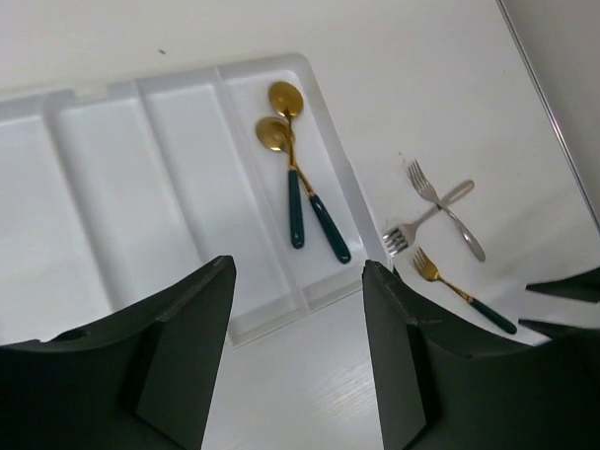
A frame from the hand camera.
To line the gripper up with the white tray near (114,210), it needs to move 18cm left.
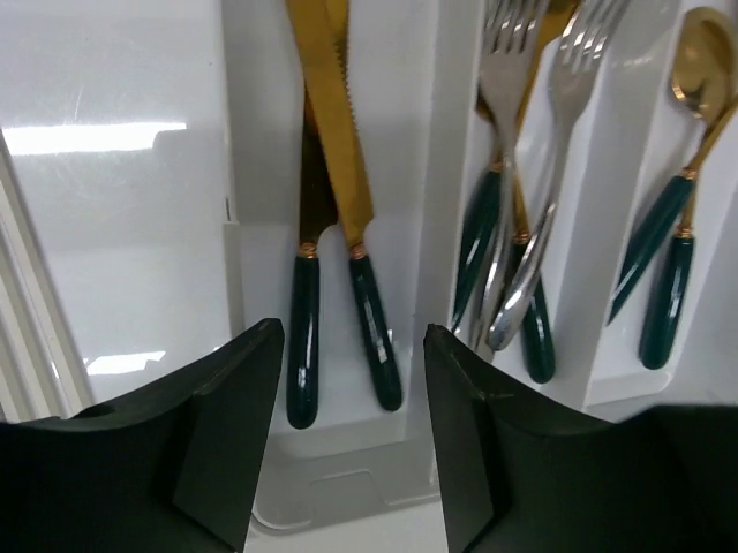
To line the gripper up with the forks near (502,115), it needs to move 6cm right.
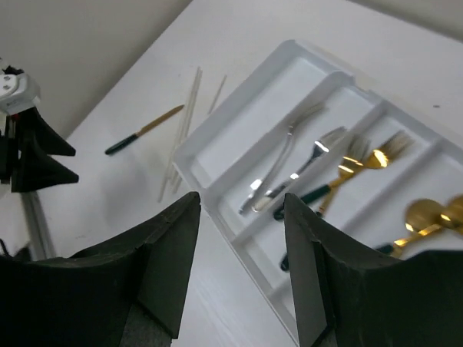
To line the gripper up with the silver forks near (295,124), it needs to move 7cm right.
